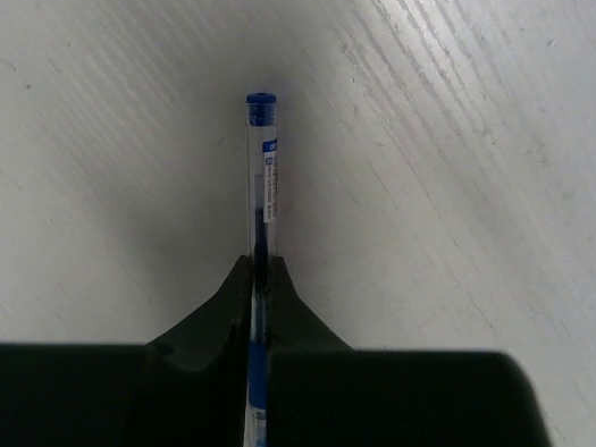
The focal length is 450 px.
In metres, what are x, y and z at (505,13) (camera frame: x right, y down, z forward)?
(0.053, -0.054, 0.115)

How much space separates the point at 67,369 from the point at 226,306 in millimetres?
68

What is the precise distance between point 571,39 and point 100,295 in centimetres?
16.5

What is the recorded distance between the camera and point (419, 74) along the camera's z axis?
0.399 feet

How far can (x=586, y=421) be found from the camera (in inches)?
7.04

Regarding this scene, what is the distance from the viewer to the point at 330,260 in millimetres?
148

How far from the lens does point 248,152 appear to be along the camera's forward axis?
131 mm

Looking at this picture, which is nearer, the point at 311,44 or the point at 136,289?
the point at 311,44

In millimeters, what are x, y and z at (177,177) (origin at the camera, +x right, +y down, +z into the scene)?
(-37, -14, 136)

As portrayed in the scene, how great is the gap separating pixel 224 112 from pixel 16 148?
2.60 inches

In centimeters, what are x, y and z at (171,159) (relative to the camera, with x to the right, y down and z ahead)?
(-3.8, -1.9, 13.3)

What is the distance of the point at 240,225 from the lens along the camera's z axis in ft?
0.468

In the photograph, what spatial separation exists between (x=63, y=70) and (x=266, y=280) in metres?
0.082

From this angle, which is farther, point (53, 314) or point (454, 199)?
point (53, 314)

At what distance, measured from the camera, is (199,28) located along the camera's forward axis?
117 mm

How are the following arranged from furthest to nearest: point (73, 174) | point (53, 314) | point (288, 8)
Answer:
point (53, 314)
point (73, 174)
point (288, 8)

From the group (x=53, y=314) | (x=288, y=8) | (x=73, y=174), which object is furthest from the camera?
(x=53, y=314)

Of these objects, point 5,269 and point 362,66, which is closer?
point 362,66

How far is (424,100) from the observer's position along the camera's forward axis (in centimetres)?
12.5

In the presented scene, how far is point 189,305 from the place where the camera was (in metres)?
0.157

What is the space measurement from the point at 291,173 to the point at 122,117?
0.172 ft

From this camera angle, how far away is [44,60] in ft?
0.395
